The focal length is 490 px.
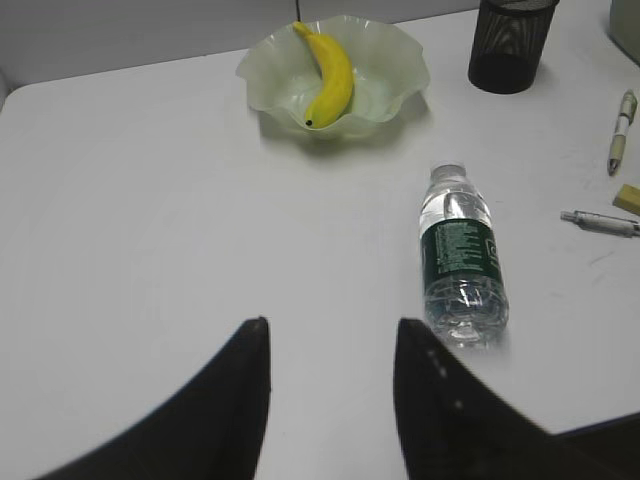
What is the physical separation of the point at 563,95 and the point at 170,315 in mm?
490

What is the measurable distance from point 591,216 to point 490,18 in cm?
24.1

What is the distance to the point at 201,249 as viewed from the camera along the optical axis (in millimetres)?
456

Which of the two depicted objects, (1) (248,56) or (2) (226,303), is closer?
(2) (226,303)

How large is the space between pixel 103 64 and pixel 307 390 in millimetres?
533

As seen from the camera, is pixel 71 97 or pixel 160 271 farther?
pixel 71 97

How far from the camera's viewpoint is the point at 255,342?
10.2 centimetres

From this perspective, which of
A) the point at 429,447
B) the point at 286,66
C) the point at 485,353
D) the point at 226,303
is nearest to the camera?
the point at 429,447

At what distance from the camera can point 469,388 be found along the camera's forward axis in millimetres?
86

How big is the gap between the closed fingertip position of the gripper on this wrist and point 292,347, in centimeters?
27.4

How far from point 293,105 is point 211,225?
204mm

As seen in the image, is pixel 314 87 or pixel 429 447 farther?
pixel 314 87

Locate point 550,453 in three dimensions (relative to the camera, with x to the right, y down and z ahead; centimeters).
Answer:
(3.1, 3.1, 6.7)

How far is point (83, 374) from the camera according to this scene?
0.38 metres

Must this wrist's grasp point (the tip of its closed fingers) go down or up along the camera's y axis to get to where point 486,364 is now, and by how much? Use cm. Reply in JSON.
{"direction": "down", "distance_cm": 7.0}

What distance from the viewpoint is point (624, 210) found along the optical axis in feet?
1.49

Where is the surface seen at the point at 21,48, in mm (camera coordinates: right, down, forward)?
(-379, -220, 629)

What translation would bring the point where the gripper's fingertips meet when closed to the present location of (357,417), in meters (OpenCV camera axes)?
(0.023, 0.102, 0.227)

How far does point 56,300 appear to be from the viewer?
1.409 ft

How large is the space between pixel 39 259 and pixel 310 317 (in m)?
0.26

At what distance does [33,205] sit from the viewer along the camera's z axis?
1.675 ft

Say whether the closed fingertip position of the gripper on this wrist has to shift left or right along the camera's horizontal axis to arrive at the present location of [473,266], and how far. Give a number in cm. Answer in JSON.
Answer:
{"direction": "right", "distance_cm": 10.8}

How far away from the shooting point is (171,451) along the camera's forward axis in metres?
0.07

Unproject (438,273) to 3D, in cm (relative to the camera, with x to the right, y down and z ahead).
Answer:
(8.7, 3.8, 36.4)

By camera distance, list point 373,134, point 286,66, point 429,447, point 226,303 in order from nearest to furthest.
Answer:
point 429,447, point 226,303, point 373,134, point 286,66

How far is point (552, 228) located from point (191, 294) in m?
0.33

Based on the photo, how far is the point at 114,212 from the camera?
49.6 centimetres
